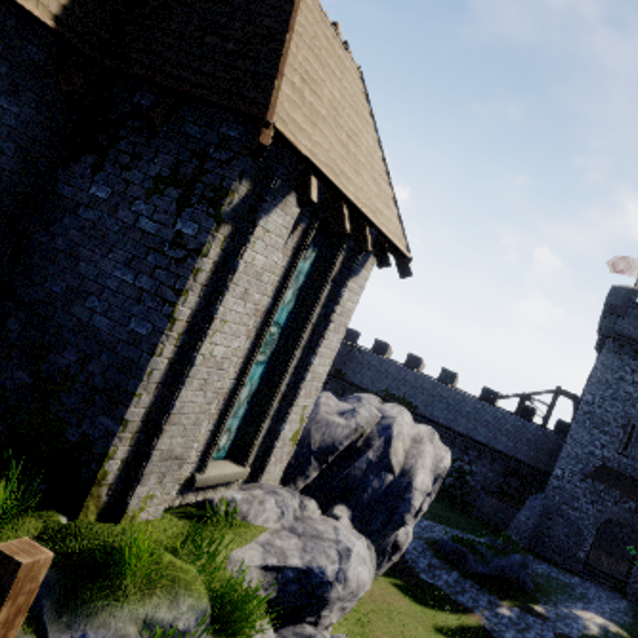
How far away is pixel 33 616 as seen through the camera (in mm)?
7209

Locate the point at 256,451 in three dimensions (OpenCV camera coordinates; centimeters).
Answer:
(-110, 264, 1265)

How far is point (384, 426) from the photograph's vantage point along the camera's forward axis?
15985mm

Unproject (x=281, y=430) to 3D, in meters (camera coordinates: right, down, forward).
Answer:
(-0.63, 2.27, 12.78)

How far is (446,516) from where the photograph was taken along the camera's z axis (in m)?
34.0

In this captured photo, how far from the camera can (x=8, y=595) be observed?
5723 millimetres

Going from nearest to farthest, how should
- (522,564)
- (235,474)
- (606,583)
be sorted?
(235,474), (522,564), (606,583)

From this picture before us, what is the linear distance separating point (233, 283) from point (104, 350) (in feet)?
6.36

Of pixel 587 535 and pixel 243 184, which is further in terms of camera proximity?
pixel 587 535

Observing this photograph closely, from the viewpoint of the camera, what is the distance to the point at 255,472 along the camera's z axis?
42.1ft

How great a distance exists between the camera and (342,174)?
10.6m

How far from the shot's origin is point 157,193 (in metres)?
9.22

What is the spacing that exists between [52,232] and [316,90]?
4522 millimetres

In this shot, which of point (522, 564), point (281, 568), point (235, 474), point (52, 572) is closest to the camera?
point (52, 572)

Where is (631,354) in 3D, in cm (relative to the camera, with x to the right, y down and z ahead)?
(1933, 223, 3483)

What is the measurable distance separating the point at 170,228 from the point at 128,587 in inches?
180

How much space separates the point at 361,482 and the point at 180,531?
5.94 metres

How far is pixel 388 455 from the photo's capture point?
50.8 ft

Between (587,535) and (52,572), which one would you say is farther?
(587,535)

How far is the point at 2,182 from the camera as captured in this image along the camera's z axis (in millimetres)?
9578

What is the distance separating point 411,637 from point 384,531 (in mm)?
5577

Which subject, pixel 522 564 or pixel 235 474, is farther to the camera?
pixel 522 564

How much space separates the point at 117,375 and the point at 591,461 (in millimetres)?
33227
